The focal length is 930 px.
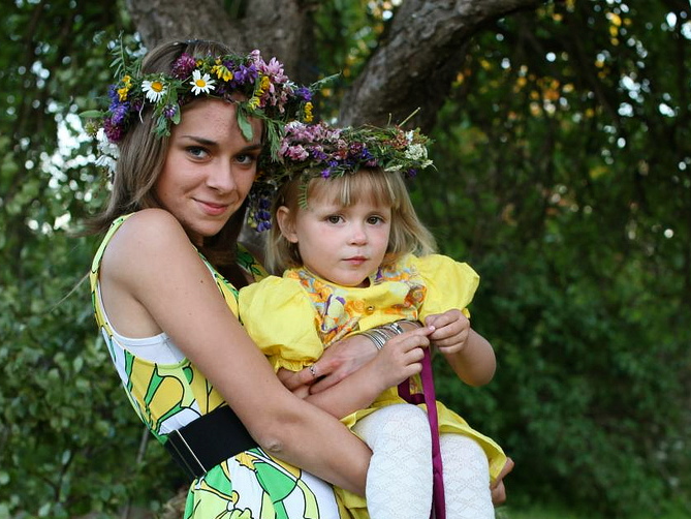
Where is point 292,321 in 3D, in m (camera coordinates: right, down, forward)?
(-0.12, 0.14, 2.15)

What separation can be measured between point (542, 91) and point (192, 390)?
148 inches

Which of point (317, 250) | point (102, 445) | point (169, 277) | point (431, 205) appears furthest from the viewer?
point (431, 205)

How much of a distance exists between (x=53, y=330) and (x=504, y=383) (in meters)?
5.06

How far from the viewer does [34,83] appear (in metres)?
4.95

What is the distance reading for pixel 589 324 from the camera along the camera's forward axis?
25.8 feet

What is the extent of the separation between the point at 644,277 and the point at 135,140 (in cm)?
432

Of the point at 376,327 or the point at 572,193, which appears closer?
the point at 376,327

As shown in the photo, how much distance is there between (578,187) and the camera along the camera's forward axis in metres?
5.51

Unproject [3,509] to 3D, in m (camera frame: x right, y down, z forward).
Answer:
(-1.31, 0.96, 3.61)

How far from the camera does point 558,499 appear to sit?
324 inches

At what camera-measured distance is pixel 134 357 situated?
6.90 ft

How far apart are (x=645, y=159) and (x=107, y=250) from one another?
3.70 m

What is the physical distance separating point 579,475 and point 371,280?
594cm

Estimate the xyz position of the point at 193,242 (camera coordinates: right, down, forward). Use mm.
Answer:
(-387, -44, 2384)

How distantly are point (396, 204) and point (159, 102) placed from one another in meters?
0.66

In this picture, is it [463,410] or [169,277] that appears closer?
[169,277]

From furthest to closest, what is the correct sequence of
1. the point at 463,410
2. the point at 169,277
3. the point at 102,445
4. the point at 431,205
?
the point at 463,410 > the point at 431,205 > the point at 102,445 > the point at 169,277

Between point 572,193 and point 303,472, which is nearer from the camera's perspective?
point 303,472

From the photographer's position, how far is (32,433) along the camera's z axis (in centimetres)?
391

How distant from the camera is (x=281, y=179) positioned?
2473 mm

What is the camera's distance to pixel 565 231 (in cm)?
580

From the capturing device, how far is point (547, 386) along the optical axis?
793cm
